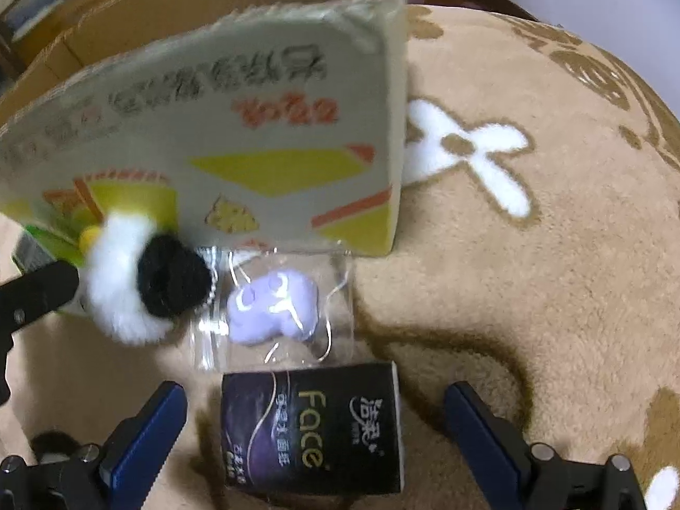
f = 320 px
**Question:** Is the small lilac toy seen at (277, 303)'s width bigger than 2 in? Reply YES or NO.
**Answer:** NO

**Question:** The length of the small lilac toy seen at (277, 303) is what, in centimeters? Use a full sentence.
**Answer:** End to end, the small lilac toy seen at (277, 303) spans about 3.9 cm.

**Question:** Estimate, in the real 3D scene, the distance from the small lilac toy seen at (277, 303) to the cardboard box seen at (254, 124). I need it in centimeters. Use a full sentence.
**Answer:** The real-world distance between the small lilac toy seen at (277, 303) and the cardboard box seen at (254, 124) is approximately 7.4 cm.

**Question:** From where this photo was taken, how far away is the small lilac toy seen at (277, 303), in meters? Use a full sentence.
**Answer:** The camera sees the small lilac toy seen at (277, 303) at a depth of 0.128 m.

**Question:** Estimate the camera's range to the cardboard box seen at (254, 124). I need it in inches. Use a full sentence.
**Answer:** From the viewpoint of this photo, the cardboard box seen at (254, 124) is 2.8 in away.

